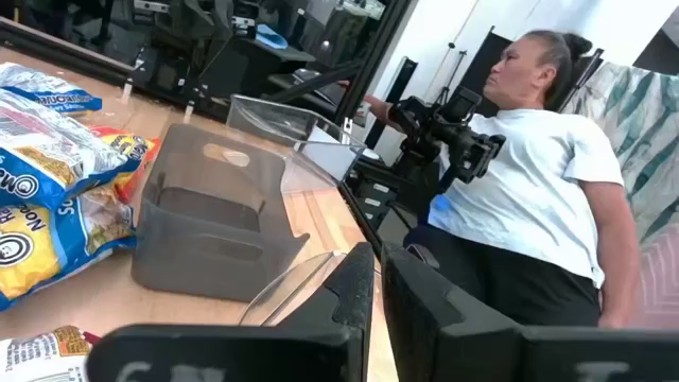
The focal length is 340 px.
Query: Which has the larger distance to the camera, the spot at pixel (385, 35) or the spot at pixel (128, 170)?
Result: the spot at pixel (385, 35)
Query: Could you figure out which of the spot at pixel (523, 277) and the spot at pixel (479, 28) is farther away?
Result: the spot at pixel (479, 28)
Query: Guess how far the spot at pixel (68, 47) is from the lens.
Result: 64.2 cm
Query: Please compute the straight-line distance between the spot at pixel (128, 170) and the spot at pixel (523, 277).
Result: 73.2 cm
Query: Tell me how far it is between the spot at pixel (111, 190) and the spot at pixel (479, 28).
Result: 380.6 cm
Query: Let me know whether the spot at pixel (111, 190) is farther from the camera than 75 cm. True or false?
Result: false
